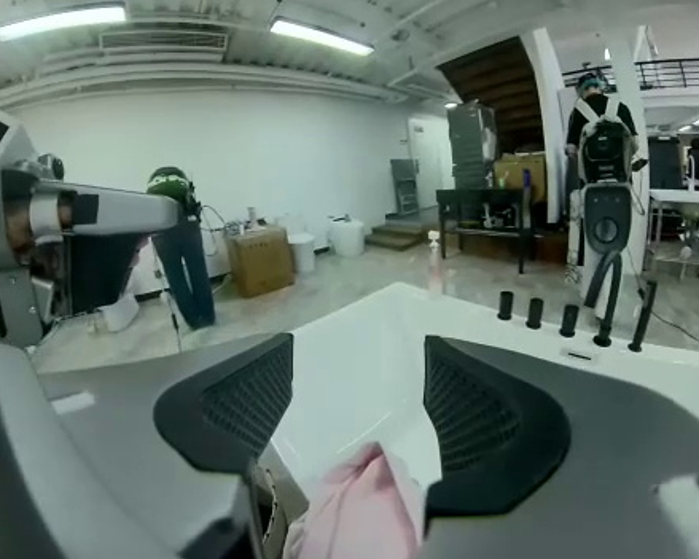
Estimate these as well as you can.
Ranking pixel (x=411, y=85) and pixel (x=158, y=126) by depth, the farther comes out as pixel (x=411, y=85).
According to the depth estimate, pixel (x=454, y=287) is 2.2 metres from the camera.
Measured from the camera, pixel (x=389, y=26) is 1.6 metres away.
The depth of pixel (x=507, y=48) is 1.8 metres.
